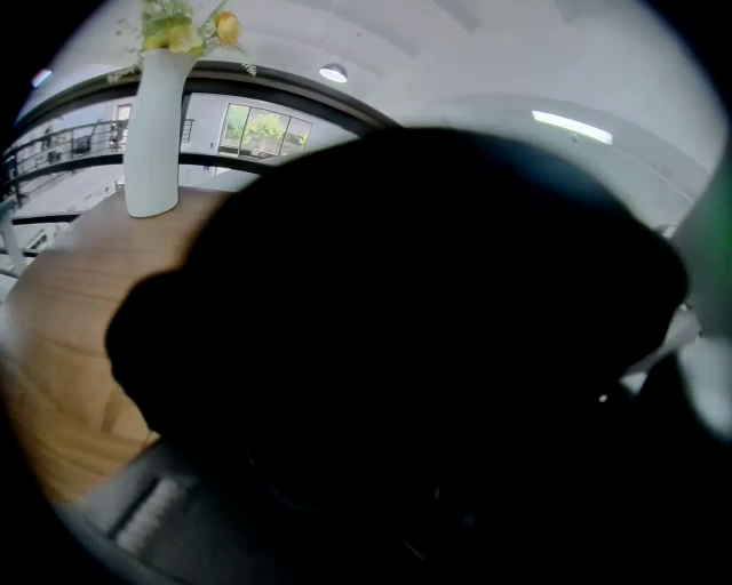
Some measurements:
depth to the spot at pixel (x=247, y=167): 13.1 inches
